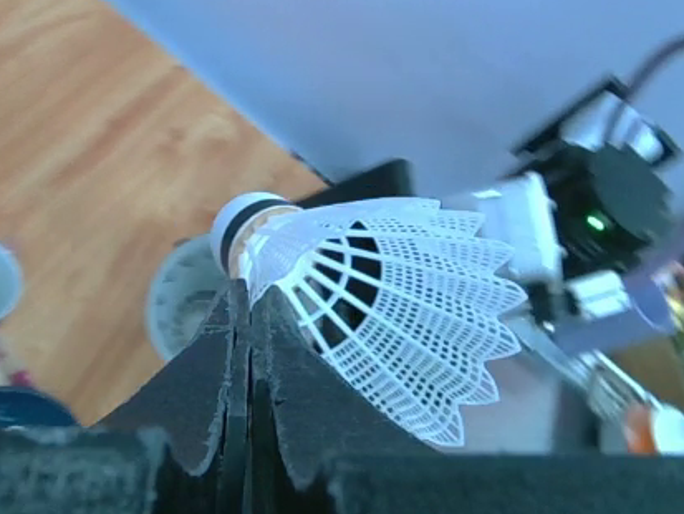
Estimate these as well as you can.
What's farther from the viewpoint: the point at (40, 407) or the point at (462, 184)?
=> point at (462, 184)
What's farther from the viewpoint: the point at (409, 466) or the point at (40, 413)?
=> point at (40, 413)
What's farther from the viewpoint: the point at (481, 176) or the point at (462, 0)?
=> point at (481, 176)
distance the point at (537, 390) and the point at (40, 413)
Answer in cm. Just the number.
=> 61.6
Is the gap between the camera and the point at (537, 390) smaller than 60 centimeters?
=> no
If you stretched a string from the point at (462, 184) straight to the point at (462, 0), how long would it be, in cm? Just the number.
=> 23.9
